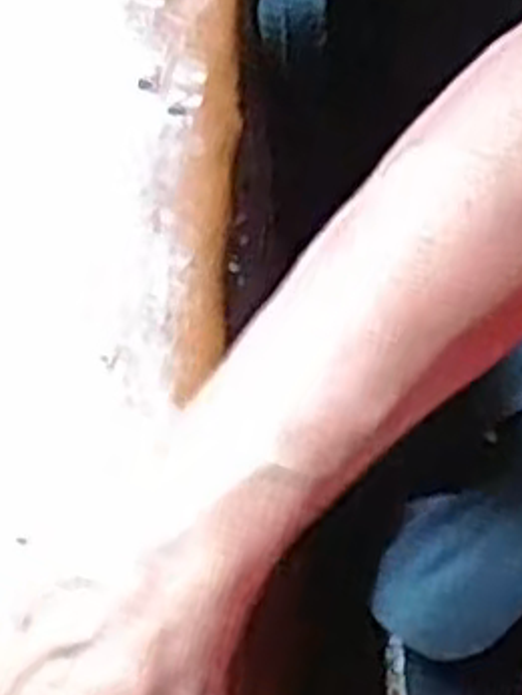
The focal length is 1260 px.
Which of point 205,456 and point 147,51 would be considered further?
point 147,51

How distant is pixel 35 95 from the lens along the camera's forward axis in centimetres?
45.5

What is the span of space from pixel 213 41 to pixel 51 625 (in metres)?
0.224

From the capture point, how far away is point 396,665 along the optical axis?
0.479m

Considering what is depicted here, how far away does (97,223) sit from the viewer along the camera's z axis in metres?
0.430

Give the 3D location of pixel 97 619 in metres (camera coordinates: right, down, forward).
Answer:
(-0.041, 0.067, 0.322)

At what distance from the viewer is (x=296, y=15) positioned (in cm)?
49.1

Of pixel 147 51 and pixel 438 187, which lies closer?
pixel 438 187

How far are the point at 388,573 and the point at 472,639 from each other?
0.047m

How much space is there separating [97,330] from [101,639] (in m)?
0.121

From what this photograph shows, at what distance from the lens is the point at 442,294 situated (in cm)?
32.2

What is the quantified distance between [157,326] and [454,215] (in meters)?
0.123

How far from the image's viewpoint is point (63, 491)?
0.388 metres

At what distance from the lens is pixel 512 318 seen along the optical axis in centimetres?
33.1

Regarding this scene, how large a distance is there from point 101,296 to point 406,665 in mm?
173

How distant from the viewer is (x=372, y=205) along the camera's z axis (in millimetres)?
340

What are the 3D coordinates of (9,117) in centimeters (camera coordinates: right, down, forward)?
(-9.1, -8.3, 45.0)

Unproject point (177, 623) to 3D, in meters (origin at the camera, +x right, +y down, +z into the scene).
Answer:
(-0.020, 0.066, 0.316)

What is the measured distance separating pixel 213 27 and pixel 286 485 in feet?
0.676

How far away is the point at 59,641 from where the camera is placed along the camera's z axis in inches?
12.69
